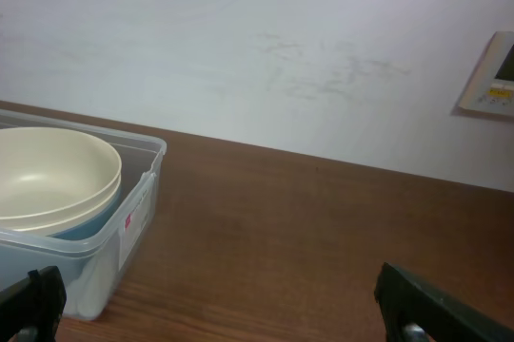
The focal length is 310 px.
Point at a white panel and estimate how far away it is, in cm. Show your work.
Pixel: (493, 73)
Edges: (488, 44), (488, 113)
Apparent size = 113 - 44 = 69 px
Real size: about 11.4 cm
Depth = focal length * real size / apparent size = 310 * 11.4 / 69 = 51.2 cm
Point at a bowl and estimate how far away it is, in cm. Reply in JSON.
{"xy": [16, 176], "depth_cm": 35.1}
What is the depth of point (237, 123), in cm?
61.3
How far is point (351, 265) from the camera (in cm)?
35.8
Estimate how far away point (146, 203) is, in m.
0.317
